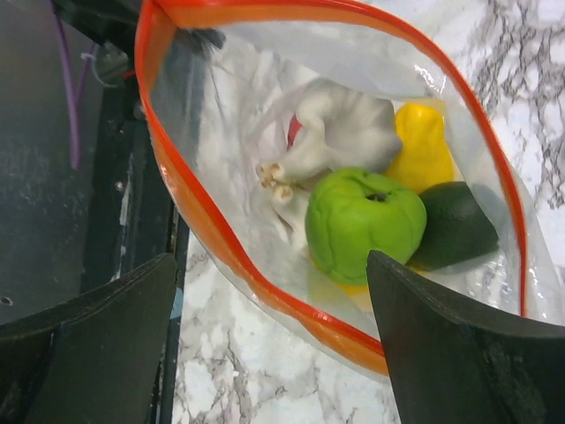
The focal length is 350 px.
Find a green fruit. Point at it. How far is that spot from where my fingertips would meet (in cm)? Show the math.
Where the fingertips would meet: pixel (270, 259), depth ≈ 14.9 cm
Green fruit: pixel (362, 212), depth ≈ 18.2 cm
Ahead = object depth - fingertip depth = 18.2 - 14.9 = 3.3 cm
Right of the fingertips ≈ 4.7 cm
Down from the fingertips ≈ -2.0 cm
Straight-line distance = √(ahead² + right² + down²) = √(3.3² + 4.7² + (-2.0)²) = 6.1 cm
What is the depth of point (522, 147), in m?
0.30
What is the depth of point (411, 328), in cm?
9.5
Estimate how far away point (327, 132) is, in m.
0.23
